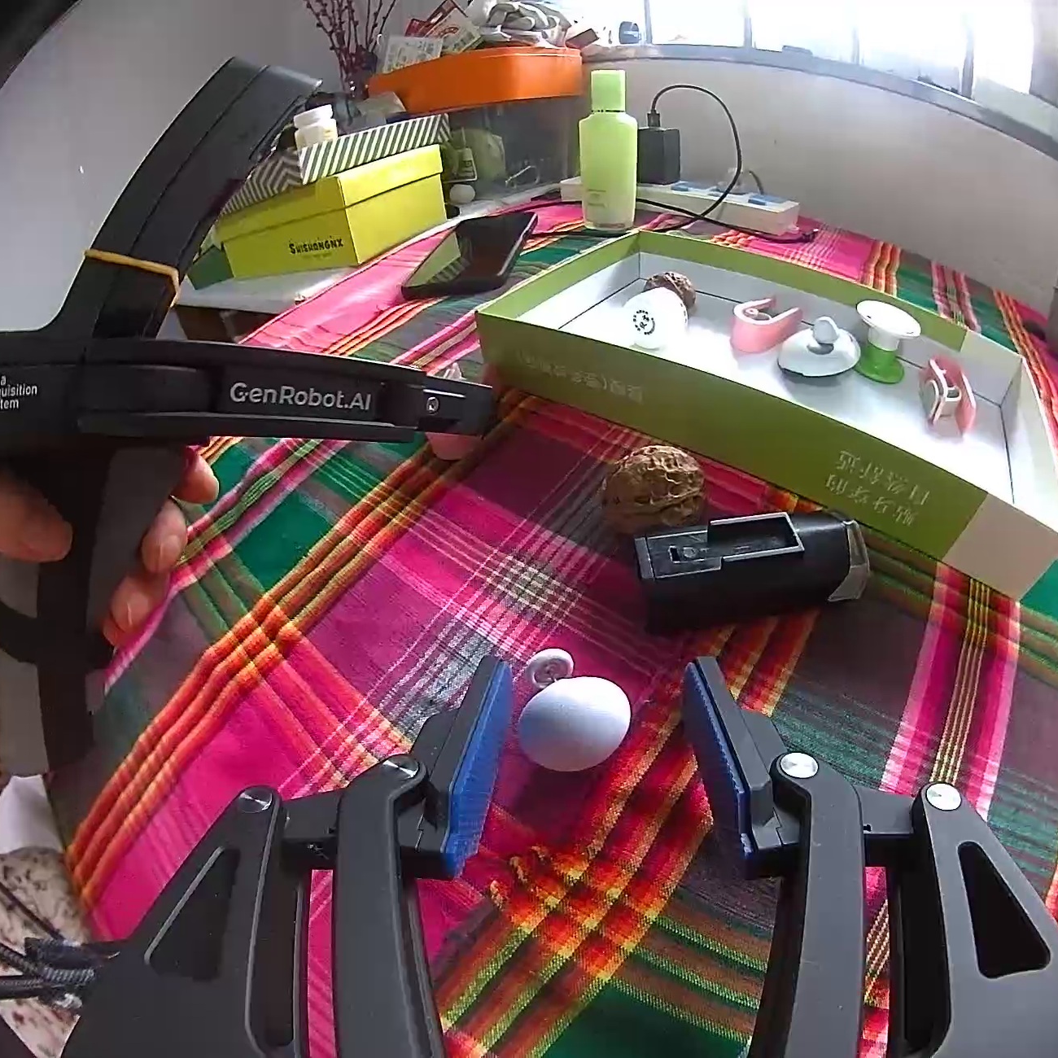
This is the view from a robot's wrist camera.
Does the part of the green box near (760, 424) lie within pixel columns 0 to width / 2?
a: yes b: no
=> b: no
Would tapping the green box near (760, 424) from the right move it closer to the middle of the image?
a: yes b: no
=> a: yes
